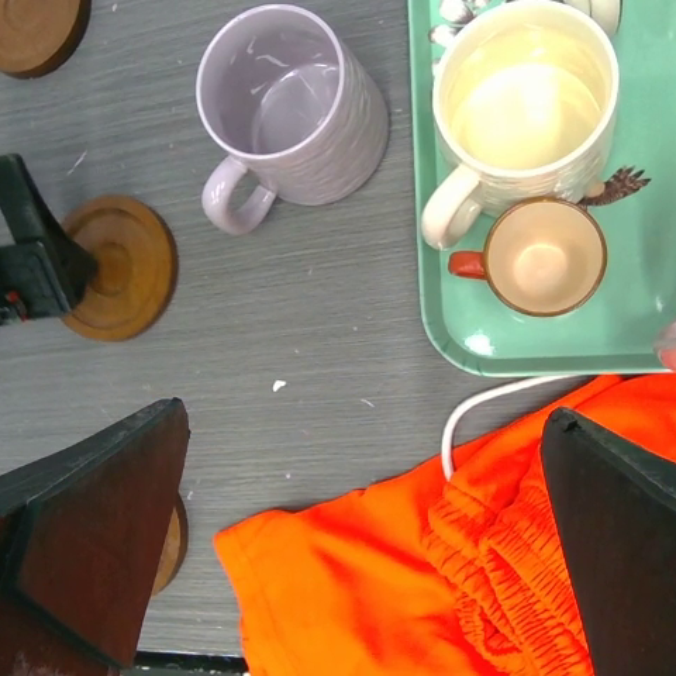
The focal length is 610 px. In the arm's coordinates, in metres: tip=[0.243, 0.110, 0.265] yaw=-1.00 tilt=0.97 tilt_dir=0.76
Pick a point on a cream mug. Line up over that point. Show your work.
Cream mug: at (527, 80)
Going straight down, the gripper lands at: (468, 399)
Offset right in the picture ≈ 0.039 m
Offset up in the picture ≈ 0.198 m
Picture right, in the arm's axes = (cos(yaw), sin(yaw)) = (cos(-1.00), sin(-1.00)) = (0.540, -0.841)
Picture up, in the arm's axes = (-sin(yaw), cos(yaw)) = (0.841, 0.540)
Move = offset right × picture right + offset up × picture up = 0.039 × (0.540, -0.841) + 0.198 × (0.841, 0.540) = (0.188, 0.074) m
New position = tip + move = (0.243, 0.110) + (0.188, 0.074) = (0.431, 0.184) m
Distance to move = √(0.188² + 0.074²) = 0.202 m
Lined up to begin with (within 0.02 m)? 0.202 ≥ 0.02, so no
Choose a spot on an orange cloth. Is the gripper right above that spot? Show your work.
Orange cloth: at (403, 580)
Going straight down, the gripper lands at: (468, 399)
Offset right in the picture ≈ -0.042 m
Offset up in the picture ≈ -0.115 m
Picture right, in the arm's axes = (cos(yaw), sin(yaw)) = (cos(-1.00), sin(-1.00)) = (0.540, -0.841)
Picture up, in the arm's axes = (-sin(yaw), cos(yaw)) = (0.841, 0.540)
Move = offset right × picture right + offset up × picture up = -0.042 × (0.540, -0.841) + (-0.115) × (0.841, 0.540) = (-0.119, -0.027) m
New position = tip + move = (0.243, 0.110) + (-0.119, -0.027) = (0.124, 0.083) m
Distance to move = √((-0.119)² + (-0.027)²) = 0.122 m
Lined up (within 0.02 m)? 0.122 ≥ 0.02, so no
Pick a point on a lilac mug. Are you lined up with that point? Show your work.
Lilac mug: at (290, 102)
Going straight down, the gripper lands at: (468, 399)
Offset right in the picture ≈ -0.121 m
Offset up in the picture ≈ 0.206 m
Picture right, in the arm's axes = (cos(yaw), sin(yaw)) = (cos(-1.00), sin(-1.00)) = (0.540, -0.841)
Picture up, in the arm's axes = (-sin(yaw), cos(yaw)) = (0.841, 0.540)
Move = offset right × picture right + offset up × picture up = -0.121 × (0.540, -0.841) + 0.206 × (0.841, 0.540) = (0.108, 0.213) m
New position = tip + move = (0.243, 0.110) + (0.108, 0.213) = (0.351, 0.323) m
Distance to move = √(0.108² + 0.213²) = 0.239 m
Lined up (within 0.02 m)? 0.239 ≥ 0.02, so no
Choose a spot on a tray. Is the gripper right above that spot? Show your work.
Tray: at (672, 41)
Going straight down, the gripper lands at: (468, 399)
Offset right in the picture ≈ 0.125 m
Offset up in the picture ≈ 0.215 m
Picture right, in the arm's axes = (cos(yaw), sin(yaw)) = (cos(-1.00), sin(-1.00)) = (0.540, -0.841)
Picture up, in the arm's axes = (-sin(yaw), cos(yaw)) = (0.841, 0.540)
Move = offset right × picture right + offset up × picture up = 0.125 × (0.540, -0.841) + 0.215 × (0.841, 0.540) = (0.248, 0.011) m
New position = tip + move = (0.243, 0.110) + (0.248, 0.011) = (0.491, 0.121) m
Distance to move = √(0.248² + 0.011²) = 0.248 m
Lined up (within 0.02 m)? 0.248 ≥ 0.02, so no
